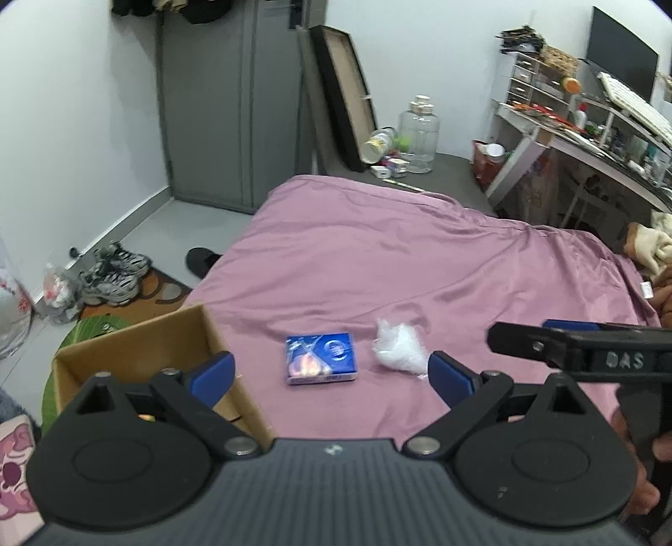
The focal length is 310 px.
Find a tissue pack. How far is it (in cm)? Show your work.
Location: (316, 359)
Edges: (287, 360), (354, 356)
Size in the image = sqrt((354 - 287)^2 + (360 - 356)^2) = 67 px
Real size: about 7.2 cm
Depth = focal length * real size / size in the image = 310 * 7.2 / 67 = 33.3 cm
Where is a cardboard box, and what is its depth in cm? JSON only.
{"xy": [180, 340], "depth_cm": 26.4}
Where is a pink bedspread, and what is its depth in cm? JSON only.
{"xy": [334, 255], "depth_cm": 46.9}
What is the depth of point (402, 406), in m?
0.305
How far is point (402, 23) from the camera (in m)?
0.765
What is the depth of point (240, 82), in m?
1.033
